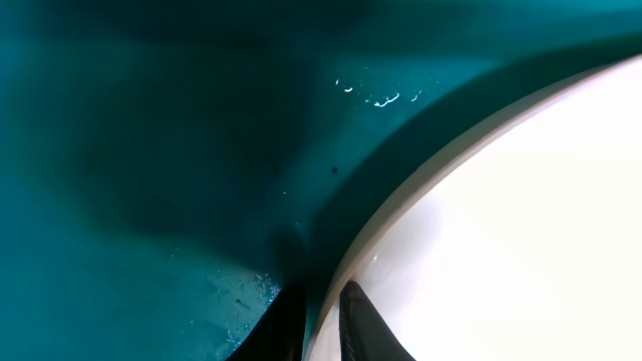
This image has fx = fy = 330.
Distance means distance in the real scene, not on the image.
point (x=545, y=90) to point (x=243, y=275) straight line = 9 centimetres
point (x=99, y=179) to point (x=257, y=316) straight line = 6 centimetres
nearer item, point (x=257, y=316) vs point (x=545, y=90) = point (x=545, y=90)
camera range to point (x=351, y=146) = 8 centimetres
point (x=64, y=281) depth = 9 centimetres
